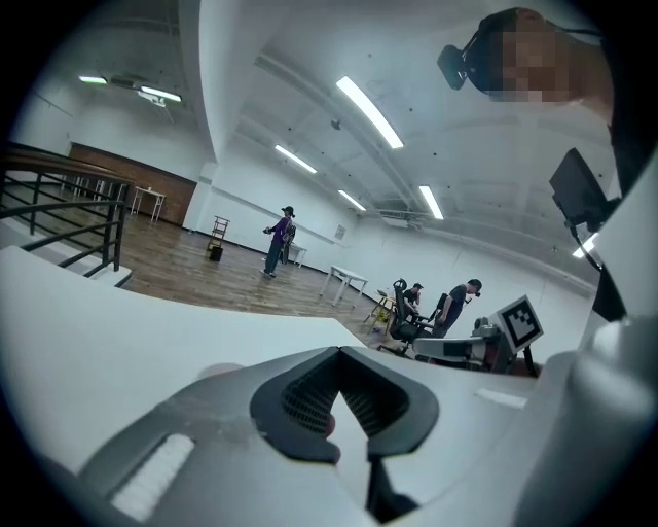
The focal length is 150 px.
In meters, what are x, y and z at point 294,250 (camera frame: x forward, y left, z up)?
(5.721, 1.483, 0.719)

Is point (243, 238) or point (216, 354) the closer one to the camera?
point (216, 354)

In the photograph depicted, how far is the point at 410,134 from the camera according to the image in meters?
2.135

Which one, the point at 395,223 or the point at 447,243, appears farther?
the point at 395,223

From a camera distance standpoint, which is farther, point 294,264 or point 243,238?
point 294,264

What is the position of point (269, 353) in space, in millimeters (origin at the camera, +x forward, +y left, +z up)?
(320, 149, -195)

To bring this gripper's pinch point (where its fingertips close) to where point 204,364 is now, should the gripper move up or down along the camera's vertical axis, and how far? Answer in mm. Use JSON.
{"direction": "down", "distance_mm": 117}

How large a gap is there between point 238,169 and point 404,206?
17.398ft

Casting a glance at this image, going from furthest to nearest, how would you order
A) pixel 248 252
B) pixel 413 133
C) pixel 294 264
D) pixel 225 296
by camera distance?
pixel 294 264 > pixel 248 252 > pixel 413 133 > pixel 225 296

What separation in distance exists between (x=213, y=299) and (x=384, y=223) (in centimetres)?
577.7

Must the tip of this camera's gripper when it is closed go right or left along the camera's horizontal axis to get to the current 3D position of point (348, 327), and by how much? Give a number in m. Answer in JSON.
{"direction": "right", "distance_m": 0.229}

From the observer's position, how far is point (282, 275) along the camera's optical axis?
148.53 inches

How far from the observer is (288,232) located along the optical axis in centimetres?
316.8

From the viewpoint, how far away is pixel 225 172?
3.523m

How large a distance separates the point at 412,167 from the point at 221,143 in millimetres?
4566

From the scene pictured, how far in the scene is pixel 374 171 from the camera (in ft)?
11.939

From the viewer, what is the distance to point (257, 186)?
419.0 cm

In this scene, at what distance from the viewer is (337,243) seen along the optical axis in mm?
6591

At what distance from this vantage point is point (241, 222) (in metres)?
4.378

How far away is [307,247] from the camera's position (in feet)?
19.565

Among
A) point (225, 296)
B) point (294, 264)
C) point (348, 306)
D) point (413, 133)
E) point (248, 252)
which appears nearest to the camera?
point (225, 296)

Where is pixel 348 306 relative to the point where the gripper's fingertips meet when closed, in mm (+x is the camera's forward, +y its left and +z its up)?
(3522, -327, -817)

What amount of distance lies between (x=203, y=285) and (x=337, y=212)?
5.398m

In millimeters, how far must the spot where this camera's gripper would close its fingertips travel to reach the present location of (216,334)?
341

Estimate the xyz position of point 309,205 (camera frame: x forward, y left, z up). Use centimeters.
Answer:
(534.4, 86.7, 233.3)

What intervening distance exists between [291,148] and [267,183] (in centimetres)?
150.0

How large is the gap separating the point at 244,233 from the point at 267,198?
4.460 feet
